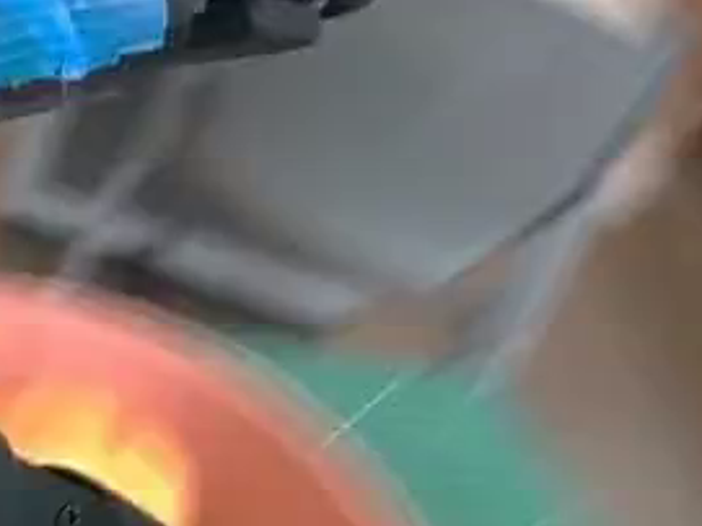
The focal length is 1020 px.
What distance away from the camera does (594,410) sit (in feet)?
6.52

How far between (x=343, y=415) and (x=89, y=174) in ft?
4.11

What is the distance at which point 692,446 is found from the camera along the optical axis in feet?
6.66

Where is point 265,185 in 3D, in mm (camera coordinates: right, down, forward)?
(-97, -87, 1140)

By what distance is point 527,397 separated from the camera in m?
1.92

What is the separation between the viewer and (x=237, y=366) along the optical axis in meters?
0.46

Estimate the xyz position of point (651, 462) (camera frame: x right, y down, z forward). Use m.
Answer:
(0.522, 0.353, 1.922)

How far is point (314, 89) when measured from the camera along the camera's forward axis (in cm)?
107.8

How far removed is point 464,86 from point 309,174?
0.19m

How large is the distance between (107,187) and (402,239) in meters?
0.68

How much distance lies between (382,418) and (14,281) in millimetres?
1196

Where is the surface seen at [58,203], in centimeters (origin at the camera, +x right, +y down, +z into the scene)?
(-48.8, -10.0, 164.7)

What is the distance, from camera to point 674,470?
1.94 meters

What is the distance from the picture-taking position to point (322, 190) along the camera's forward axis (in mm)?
1121

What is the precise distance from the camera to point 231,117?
1.13 meters

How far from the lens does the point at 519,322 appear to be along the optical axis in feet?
4.00
